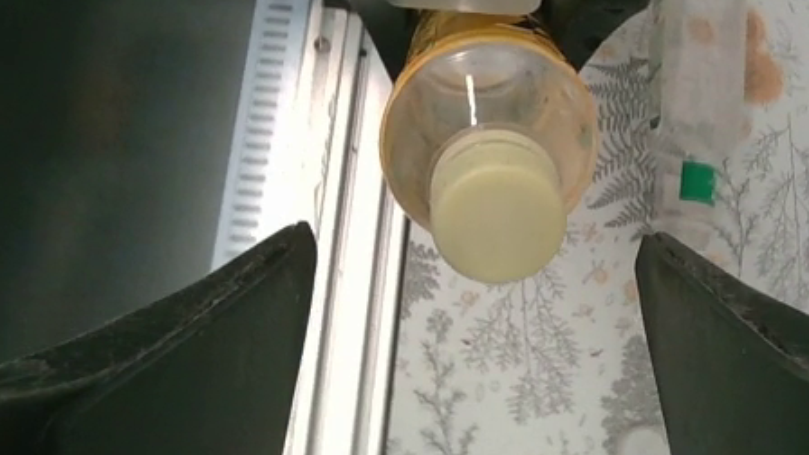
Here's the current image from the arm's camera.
1. In the picture, if the pale yellowish cap near <497, 197> slid a little to the right, would the sideways gap between the pale yellowish cap near <497, 197> and the green cap near <696, 185> widen?
No.
2. With only the camera's flash lighting them and equally reflective surfaces, which should I tell someone will look brighter, the green cap near <696, 185> or the pale yellowish cap near <497, 197>?
The pale yellowish cap.
3. From the camera's view, to catch the pale yellowish cap near <497, 197> before it topples sideways into the green cap near <696, 185>, put the support on its left or right side?
Right.
